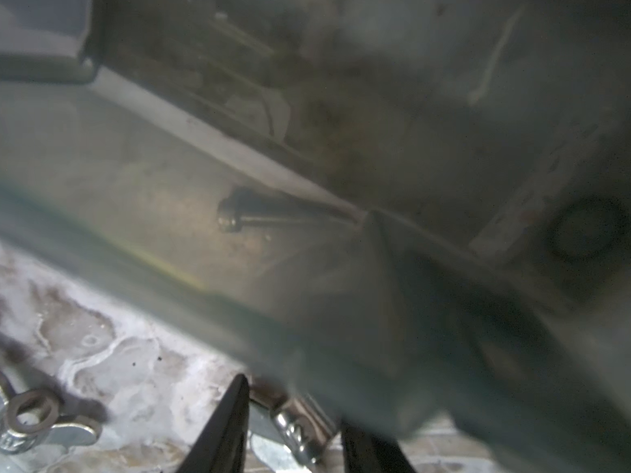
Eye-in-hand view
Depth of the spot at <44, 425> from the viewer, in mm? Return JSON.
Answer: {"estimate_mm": 107}
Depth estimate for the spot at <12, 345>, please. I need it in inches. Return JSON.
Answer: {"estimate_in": 4.2}
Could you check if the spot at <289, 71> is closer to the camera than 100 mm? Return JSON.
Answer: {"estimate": true}
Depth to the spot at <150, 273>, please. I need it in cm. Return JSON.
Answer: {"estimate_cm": 8.6}
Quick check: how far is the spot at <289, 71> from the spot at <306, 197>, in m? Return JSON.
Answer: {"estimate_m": 0.027}
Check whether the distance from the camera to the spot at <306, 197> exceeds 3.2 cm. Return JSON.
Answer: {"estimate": true}
